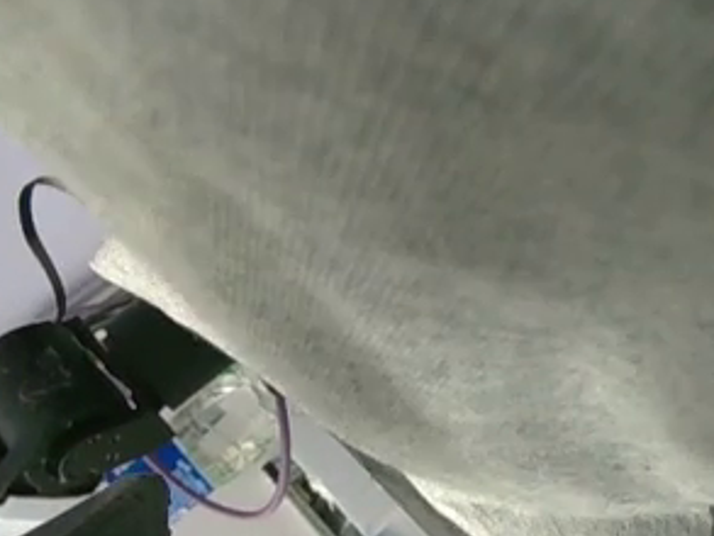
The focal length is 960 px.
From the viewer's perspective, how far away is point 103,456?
1.660 ft

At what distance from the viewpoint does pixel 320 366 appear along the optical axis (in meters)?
0.125

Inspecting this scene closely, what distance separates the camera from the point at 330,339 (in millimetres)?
118

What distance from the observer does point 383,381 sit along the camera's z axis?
12.1 centimetres

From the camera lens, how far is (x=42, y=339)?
51.1cm

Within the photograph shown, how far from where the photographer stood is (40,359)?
0.502m
